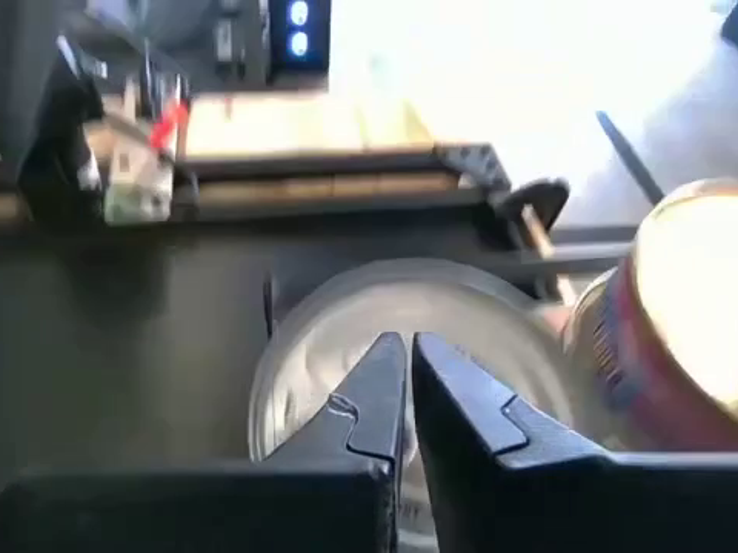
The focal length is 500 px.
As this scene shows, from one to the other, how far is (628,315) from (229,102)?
1.592 ft

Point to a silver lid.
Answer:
[326, 332]

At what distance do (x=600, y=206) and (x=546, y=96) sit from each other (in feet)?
2.165

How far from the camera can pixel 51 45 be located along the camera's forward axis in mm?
303

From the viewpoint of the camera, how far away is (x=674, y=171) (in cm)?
188.2

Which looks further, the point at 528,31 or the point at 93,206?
the point at 528,31

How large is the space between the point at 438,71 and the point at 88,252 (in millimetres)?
2033

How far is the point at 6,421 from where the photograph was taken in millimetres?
314

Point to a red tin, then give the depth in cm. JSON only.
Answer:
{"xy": [718, 354], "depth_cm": 11.7}

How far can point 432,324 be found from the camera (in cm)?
14.1

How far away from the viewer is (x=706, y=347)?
0.118 m

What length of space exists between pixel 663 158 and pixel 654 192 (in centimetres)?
23.6

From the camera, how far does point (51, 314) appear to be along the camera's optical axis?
1.191 ft

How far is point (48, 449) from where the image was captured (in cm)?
30.6

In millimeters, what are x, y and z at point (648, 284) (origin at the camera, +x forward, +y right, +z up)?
(129, 73, -2)

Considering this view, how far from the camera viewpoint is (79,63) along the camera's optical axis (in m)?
0.329

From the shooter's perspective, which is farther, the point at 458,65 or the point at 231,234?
the point at 458,65

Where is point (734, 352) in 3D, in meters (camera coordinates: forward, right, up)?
(0.118, 0.087, -0.018)

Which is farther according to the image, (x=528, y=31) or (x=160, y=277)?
(x=528, y=31)
